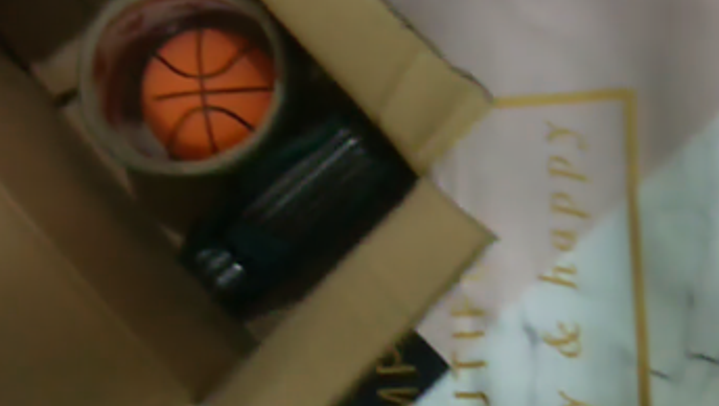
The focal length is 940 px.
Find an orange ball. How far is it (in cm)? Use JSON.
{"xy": [210, 78], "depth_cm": 38.6}
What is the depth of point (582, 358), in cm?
43.6
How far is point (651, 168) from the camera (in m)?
0.442
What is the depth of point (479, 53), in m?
0.446
